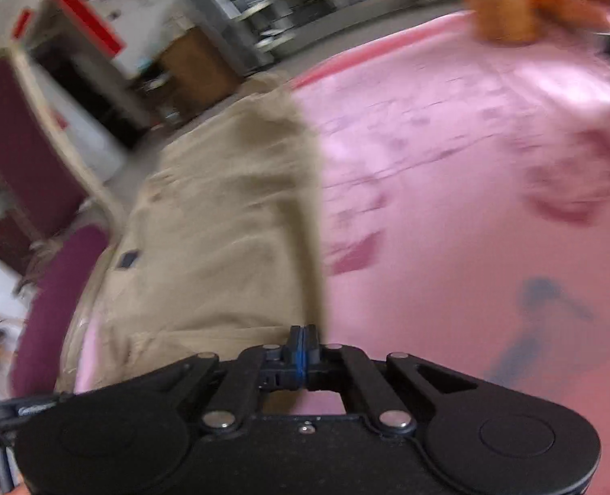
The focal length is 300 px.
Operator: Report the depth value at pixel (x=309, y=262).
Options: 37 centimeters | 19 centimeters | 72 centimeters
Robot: 19 centimeters
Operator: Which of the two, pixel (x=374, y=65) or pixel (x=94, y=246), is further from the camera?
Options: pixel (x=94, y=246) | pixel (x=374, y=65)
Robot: pixel (x=94, y=246)
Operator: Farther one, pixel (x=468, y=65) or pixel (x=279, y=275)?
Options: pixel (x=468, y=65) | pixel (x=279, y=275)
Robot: pixel (x=468, y=65)
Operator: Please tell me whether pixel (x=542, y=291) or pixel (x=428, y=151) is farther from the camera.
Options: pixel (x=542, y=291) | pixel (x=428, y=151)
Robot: pixel (x=428, y=151)
